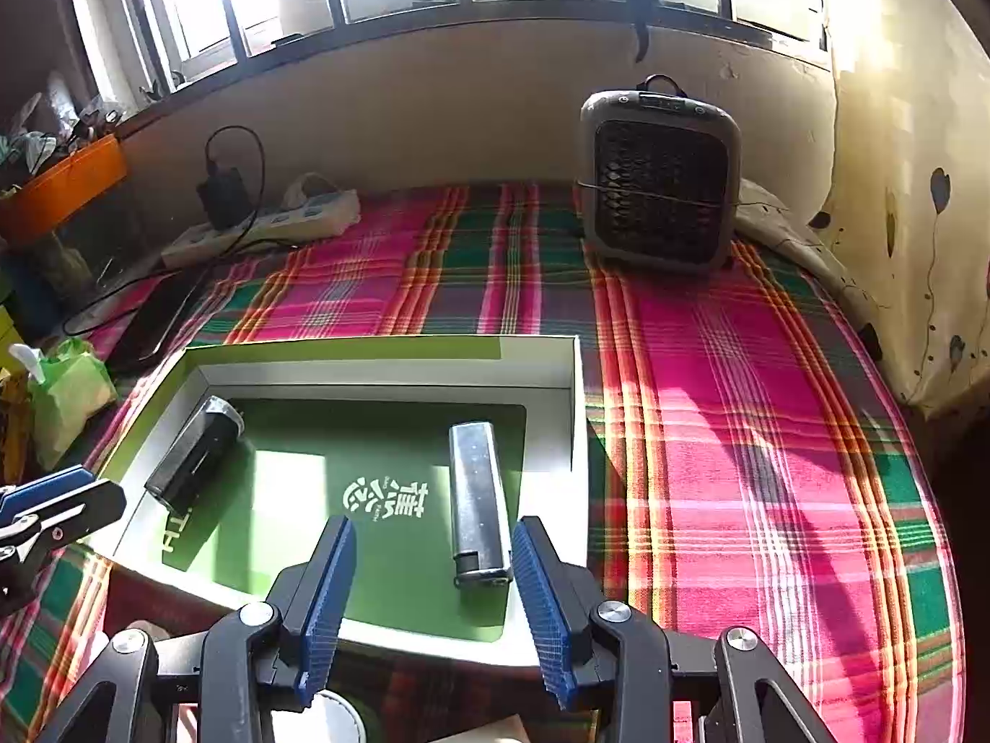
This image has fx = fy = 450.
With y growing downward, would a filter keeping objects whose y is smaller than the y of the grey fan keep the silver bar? no
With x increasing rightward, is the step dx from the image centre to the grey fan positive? yes
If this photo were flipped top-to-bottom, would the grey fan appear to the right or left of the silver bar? right
